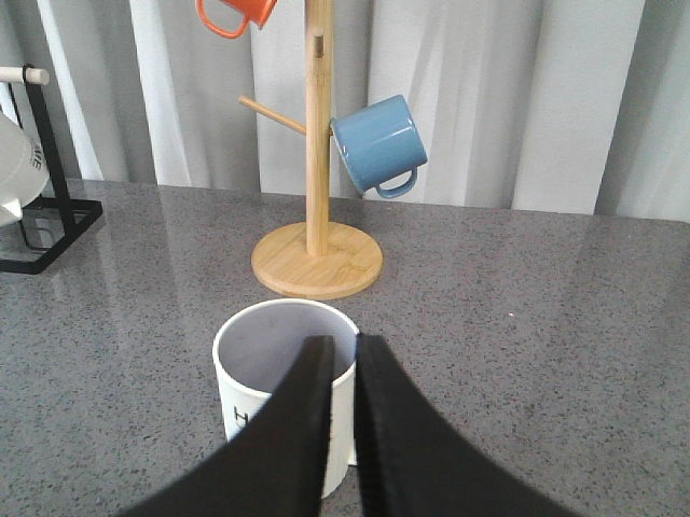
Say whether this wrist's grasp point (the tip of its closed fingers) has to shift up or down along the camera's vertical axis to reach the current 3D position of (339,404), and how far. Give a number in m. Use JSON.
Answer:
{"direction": "down", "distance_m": 0.053}

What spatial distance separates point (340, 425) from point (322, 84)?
0.28 m

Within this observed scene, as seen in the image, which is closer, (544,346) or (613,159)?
(544,346)

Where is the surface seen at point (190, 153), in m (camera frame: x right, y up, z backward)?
(-0.191, 0.117, -0.672)

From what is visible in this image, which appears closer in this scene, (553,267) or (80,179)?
(553,267)

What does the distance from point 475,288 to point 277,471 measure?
1.521 ft

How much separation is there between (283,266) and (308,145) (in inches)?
4.76

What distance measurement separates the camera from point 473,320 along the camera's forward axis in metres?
0.47

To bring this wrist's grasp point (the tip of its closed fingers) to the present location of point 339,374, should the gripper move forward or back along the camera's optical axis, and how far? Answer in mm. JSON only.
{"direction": "forward", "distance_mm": 209}

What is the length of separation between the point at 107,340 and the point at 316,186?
223mm

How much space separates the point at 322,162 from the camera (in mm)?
486

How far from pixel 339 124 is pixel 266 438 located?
1.338ft

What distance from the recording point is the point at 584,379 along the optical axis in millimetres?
416

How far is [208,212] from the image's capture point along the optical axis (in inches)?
25.00

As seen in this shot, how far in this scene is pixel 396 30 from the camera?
1.853ft

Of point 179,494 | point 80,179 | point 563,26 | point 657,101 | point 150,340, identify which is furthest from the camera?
point 80,179

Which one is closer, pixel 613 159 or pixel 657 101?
pixel 657 101

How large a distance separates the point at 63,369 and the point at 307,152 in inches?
10.52

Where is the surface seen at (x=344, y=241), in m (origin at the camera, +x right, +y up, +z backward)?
(0.003, 0.004, -0.560)

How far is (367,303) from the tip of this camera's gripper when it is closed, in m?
0.38

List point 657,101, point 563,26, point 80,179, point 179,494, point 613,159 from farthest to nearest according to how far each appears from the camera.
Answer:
point 80,179, point 613,159, point 657,101, point 563,26, point 179,494

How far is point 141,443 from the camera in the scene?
35.6 cm

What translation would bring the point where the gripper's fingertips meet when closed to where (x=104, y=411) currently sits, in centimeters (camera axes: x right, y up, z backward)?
(-17.0, -8.5, -26.0)

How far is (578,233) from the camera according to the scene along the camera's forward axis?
61.0 centimetres

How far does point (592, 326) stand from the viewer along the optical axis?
469 mm

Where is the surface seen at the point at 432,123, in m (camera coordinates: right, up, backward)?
(0.105, 0.141, -0.609)

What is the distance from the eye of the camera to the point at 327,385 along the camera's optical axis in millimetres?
98
